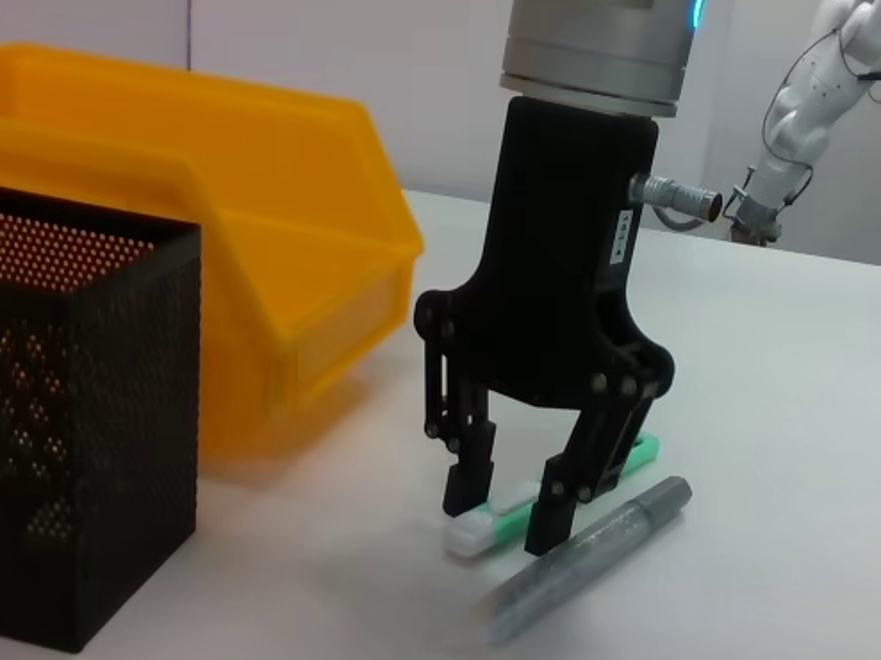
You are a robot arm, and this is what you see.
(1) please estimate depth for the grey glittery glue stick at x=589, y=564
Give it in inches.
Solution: 14.3
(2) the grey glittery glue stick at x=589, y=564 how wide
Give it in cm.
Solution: 1.6
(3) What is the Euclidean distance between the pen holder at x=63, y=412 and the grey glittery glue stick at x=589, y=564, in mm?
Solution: 173
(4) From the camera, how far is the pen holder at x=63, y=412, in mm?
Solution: 282
